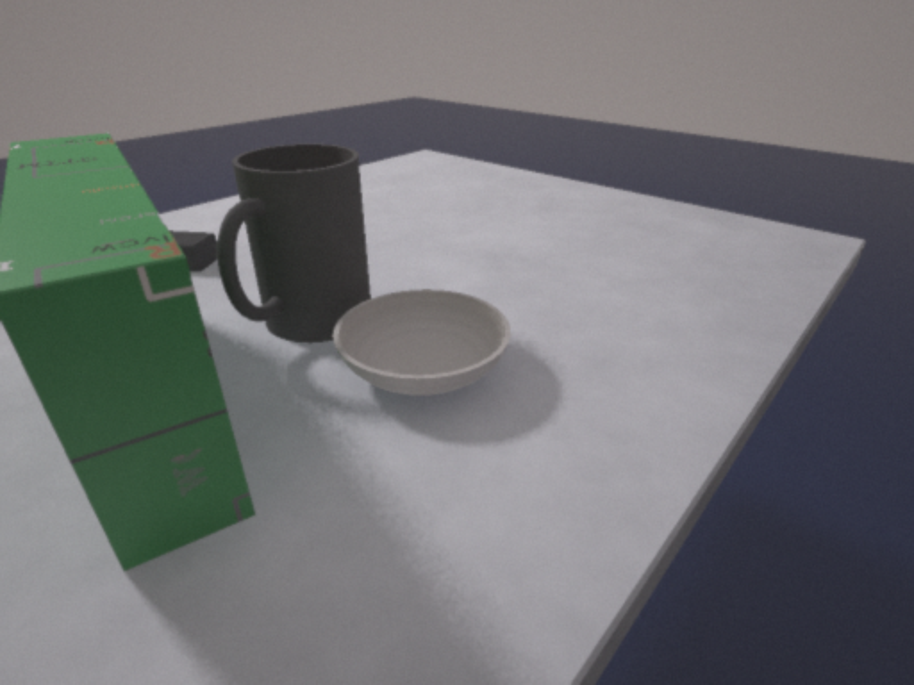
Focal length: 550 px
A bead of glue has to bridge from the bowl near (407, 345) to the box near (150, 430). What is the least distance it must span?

Around 6.9 centimeters

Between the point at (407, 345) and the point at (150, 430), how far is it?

Around 17.9 centimeters

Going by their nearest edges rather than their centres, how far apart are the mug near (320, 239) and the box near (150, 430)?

Around 2.7 centimeters

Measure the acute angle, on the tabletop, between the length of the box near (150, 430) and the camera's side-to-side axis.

Around 57 deg

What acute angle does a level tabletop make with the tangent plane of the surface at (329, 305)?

Around 90 deg

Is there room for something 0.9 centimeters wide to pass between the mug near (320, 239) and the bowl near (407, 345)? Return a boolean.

True

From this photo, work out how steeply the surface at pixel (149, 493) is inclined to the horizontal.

Around 90 deg

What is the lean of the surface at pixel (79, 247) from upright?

Around 90 deg

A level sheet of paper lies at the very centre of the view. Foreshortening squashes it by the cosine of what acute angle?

Around 59 deg

